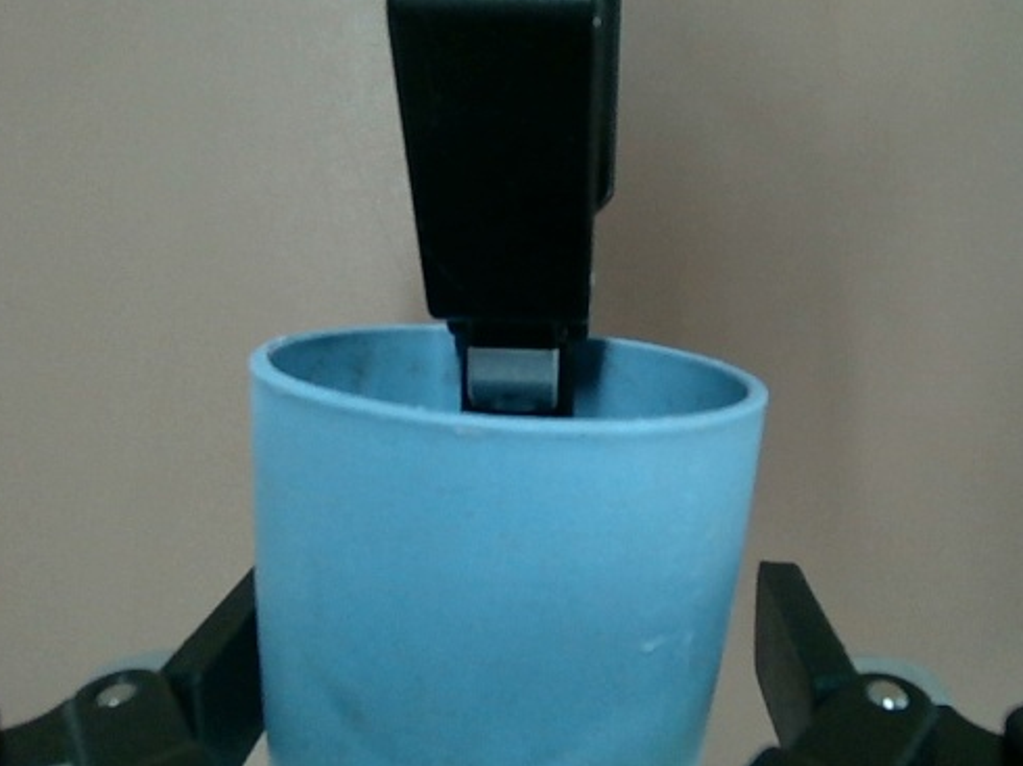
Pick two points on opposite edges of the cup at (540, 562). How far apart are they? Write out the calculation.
True size ≈ 7.5 cm
Endpoints: (257, 562), (738, 562)
Apparent size = 738 - 257 = 481 px
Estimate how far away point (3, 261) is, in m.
0.424
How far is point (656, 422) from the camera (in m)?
0.116
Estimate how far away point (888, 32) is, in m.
0.504
